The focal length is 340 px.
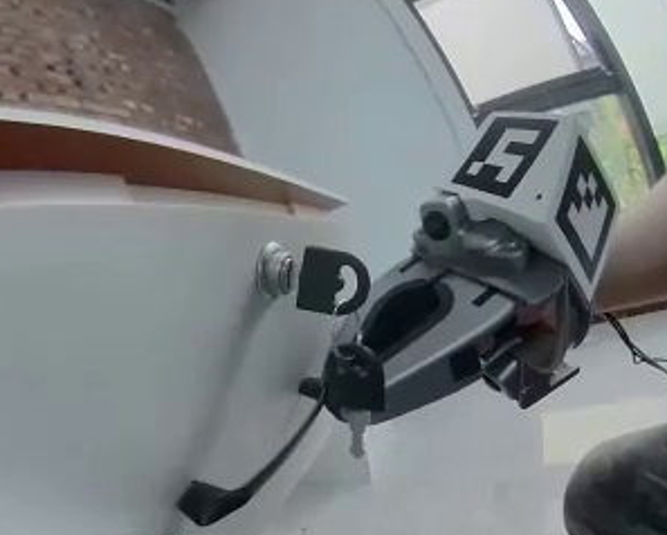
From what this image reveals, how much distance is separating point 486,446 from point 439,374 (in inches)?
35.83

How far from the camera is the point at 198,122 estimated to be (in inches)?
68.43

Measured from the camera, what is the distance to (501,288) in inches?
7.23

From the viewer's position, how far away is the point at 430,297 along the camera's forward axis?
221 mm

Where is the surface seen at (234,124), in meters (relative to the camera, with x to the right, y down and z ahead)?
(-0.538, -0.887, 2.057)

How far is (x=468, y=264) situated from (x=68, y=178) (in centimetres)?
34.1

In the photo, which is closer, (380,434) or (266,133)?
(380,434)

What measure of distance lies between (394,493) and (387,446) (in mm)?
254

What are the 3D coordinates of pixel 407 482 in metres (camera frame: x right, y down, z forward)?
(0.221, 0.511, 0.785)

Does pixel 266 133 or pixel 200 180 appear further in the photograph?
pixel 266 133

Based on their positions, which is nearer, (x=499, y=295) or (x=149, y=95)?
(x=499, y=295)

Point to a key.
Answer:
(317, 277)

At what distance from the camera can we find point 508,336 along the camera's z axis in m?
0.185

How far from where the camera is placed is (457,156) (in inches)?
71.48

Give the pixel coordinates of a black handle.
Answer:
(216, 502)

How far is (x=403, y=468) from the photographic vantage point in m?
0.855

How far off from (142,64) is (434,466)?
202.9cm

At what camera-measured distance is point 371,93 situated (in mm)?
1875

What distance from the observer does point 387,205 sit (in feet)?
6.269
